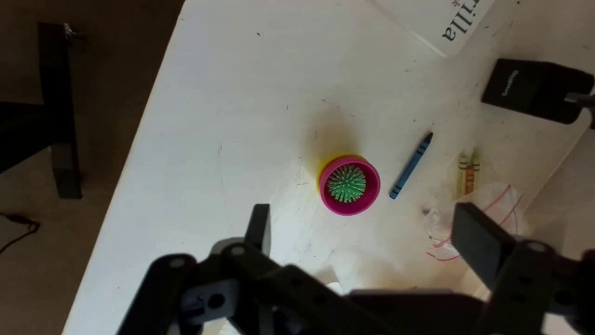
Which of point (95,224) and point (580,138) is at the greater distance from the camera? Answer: point (95,224)
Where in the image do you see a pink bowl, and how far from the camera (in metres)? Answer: (345,209), 0.340 m
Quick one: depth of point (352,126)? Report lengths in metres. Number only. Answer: 0.363
